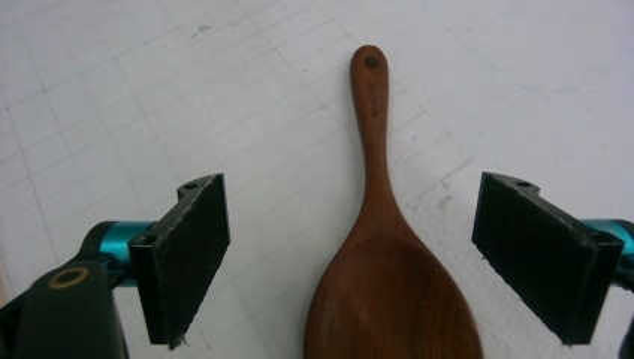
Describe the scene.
A dark brown wooden spoon lies on a white surface marked with faint grid lines. Its handle points toward the top of the photo, and its bowl is cut off at the bottom edge. Two black gripper jaws with teal parts are open on either side of it.
If you stretched a string from the spoon located at (382,210) straight to pixel (145,172), how long would it be?
~13.3 cm
I'm checking: pixel (561,183) further than 40 cm from the camera? Return a boolean.
false
Which of these two is further from the camera: the spoon located at (382,210), pixel (320,150)?
pixel (320,150)
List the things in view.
A wooden spoon, a white surface with grid lines, and the gripper's two black jaws are in view.
How far from the camera would you say pixel (145,172) is?
~18.5 cm
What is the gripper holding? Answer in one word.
Nothing
